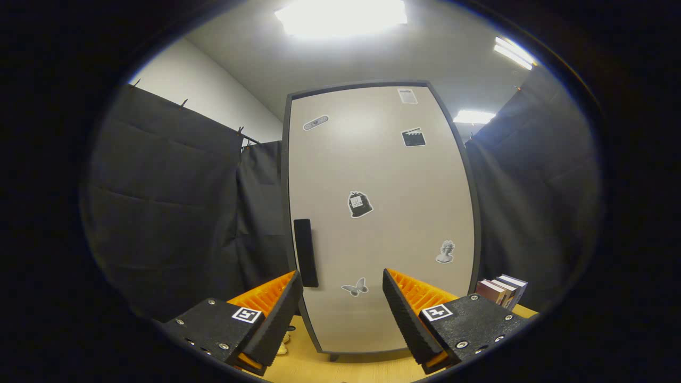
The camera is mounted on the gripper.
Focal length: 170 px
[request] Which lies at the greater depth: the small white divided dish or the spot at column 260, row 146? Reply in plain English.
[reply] No small white divided dish in view, so I can't say.
